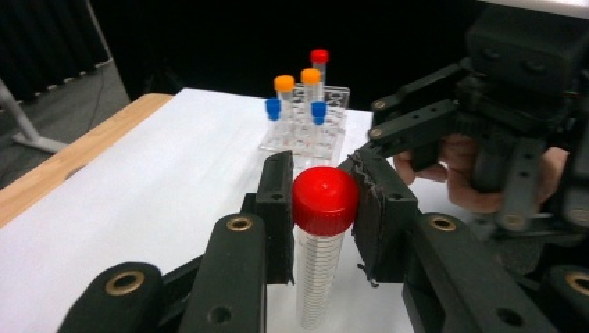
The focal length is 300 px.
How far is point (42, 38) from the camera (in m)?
1.86
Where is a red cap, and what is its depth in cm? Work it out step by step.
Position in the image: (325, 194)
Edges: (325, 167), (325, 235)
Span in the image = 235 - 167 = 68 px
Real span ≈ 2.0 cm
Depth = focal length * real span / span in the image = 300 * 2.0 / 68 = 8.8 cm
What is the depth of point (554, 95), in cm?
14.3
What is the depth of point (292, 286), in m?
0.28
